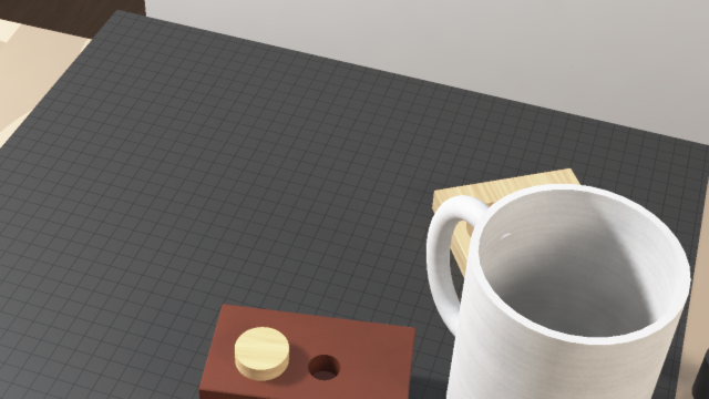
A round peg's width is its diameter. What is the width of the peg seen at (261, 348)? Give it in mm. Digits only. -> 22
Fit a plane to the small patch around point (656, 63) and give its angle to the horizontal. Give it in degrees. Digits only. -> 90
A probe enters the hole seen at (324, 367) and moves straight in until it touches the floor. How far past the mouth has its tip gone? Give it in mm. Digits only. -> 11
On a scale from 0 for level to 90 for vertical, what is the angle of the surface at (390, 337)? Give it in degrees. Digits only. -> 0
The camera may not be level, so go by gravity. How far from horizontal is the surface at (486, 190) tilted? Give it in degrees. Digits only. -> 0
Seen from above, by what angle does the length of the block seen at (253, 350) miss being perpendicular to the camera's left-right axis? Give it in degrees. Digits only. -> 85
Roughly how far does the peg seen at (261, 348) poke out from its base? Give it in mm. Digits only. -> 7
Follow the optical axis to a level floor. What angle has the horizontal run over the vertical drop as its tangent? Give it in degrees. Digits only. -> 46
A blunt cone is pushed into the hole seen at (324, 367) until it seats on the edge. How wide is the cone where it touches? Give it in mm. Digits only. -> 13
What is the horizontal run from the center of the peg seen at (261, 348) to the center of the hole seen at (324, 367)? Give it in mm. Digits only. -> 26
